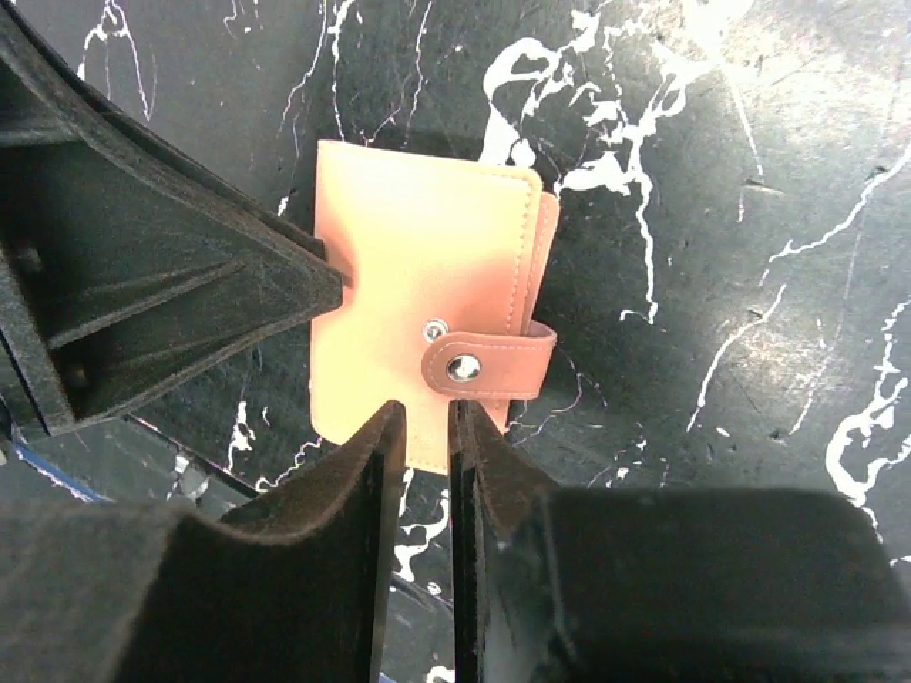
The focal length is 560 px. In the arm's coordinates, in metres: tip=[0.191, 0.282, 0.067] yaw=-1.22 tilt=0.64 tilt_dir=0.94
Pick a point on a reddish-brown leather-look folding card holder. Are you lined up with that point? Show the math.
Reddish-brown leather-look folding card holder: at (437, 242)
Going straight down, the gripper lands at: (461, 372)
Error right in the picture ~ -0.009 m
Error up in the picture ~ 0.039 m
Picture right, in the arm's axes = (cos(yaw), sin(yaw)) = (cos(-1.22), sin(-1.22)) = (0.344, -0.939)
Picture up, in the arm's axes = (-sin(yaw), cos(yaw)) = (0.939, 0.344)
Move = error right * picture right + error up * picture up = -0.009 * (0.344, -0.939) + 0.039 * (0.939, 0.344) = (0.034, 0.022) m
New position = tip + move = (0.191, 0.282) + (0.034, 0.022) = (0.225, 0.304) m
Length of the move = sqrt(0.034**2 + 0.022**2) = 0.040 m
Lined up (within 0.02 m)? 0.040 >= 0.02, so no
